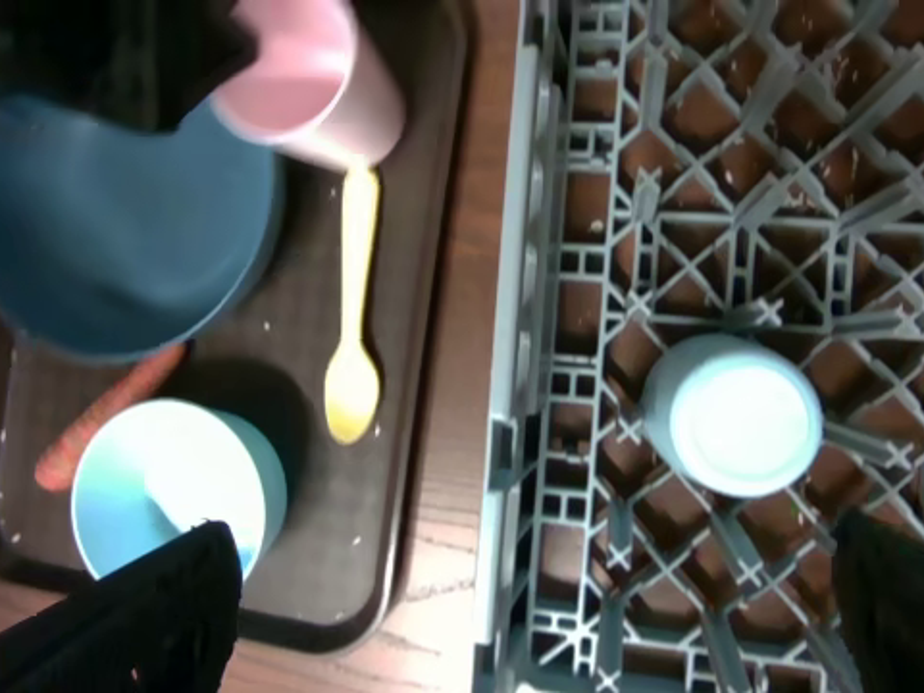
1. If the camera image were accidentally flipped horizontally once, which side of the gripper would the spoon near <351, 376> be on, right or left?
Right.
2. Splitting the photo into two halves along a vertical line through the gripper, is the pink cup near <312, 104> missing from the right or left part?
Right.
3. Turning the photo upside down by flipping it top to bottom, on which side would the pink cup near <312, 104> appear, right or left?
Left.
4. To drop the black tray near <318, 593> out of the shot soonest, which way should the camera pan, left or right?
Right.
